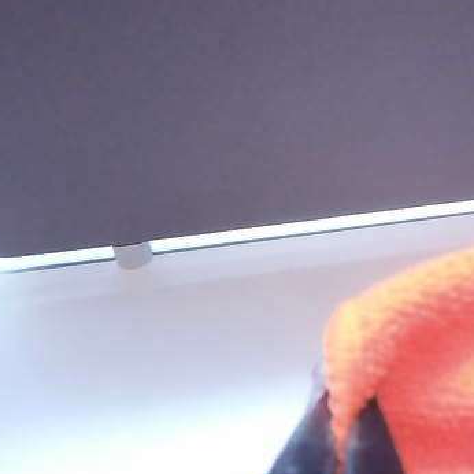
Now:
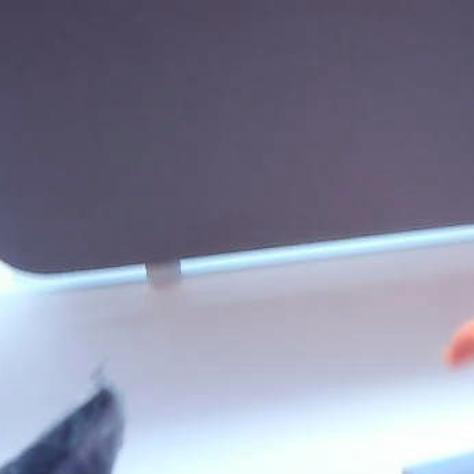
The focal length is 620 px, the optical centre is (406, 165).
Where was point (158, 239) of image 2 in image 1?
[125, 217]
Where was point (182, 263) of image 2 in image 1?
[153, 244]
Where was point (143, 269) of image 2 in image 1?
[110, 251]
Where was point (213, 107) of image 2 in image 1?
[179, 73]
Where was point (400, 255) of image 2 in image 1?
[386, 234]
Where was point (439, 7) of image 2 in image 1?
out of view
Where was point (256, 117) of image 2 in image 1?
[228, 84]
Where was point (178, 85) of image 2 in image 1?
[141, 48]
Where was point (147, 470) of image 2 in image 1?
[111, 462]
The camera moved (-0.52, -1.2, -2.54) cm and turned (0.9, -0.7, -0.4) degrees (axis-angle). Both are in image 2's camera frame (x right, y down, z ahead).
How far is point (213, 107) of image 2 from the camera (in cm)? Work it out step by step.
Match in image 1: (179, 73)
Lens distortion: small
Without the rotation = (179, 73) rotated by (-0.9, 0.7, 0.4) degrees = (189, 82)
Disparity in y = 82 - 107 = -25 px
Pixels from centre = 82 - 165 = -83 px
Depth = (focal length * move down - pixels from centre * move ahead) / disparity = (620 * (-1.2) - (-83) * (-2.54)) / (-25) = (-744 - 210.82) / (-25) = -954.82 / (-25) = 38.2 cm
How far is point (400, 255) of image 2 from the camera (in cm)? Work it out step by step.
Match in image 1: (386, 234)
Lens distortion: small
Without the rotation = (386, 234) rotated by (-0.9, 0.7, 0.4) degrees = (393, 244)
Disparity in y = 244 - 255 = -11 px
Pixels from centre = 244 - 165 = 79 px
Depth = (focal length * move down - pixels from centre * move ahead) / disparity = (620 * (-1.2) - 79 * (-2.54)) / (-11) = (-744 - (-200.66)) / (-11) = -543.34 / (-11) = 49.4 cm
